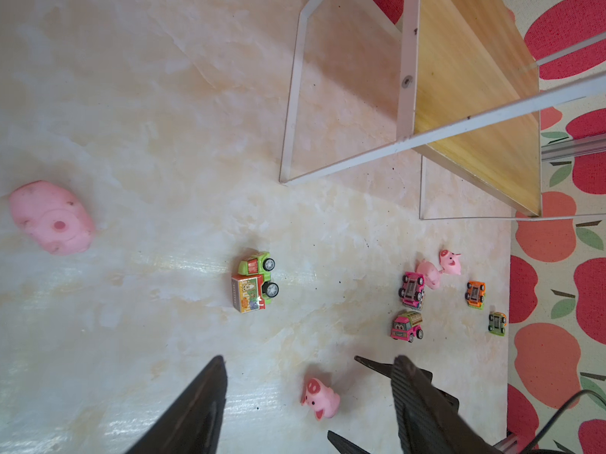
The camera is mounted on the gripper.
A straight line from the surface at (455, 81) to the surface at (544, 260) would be 0.761 m long.
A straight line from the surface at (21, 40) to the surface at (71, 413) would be 0.243 m long.
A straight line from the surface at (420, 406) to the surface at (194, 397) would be 0.065 m long.
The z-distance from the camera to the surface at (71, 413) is 0.186 m.
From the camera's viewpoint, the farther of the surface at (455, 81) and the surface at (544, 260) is the surface at (544, 260).
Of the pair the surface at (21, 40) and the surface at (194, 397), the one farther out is the surface at (21, 40).
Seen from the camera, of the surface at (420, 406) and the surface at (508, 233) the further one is the surface at (508, 233).
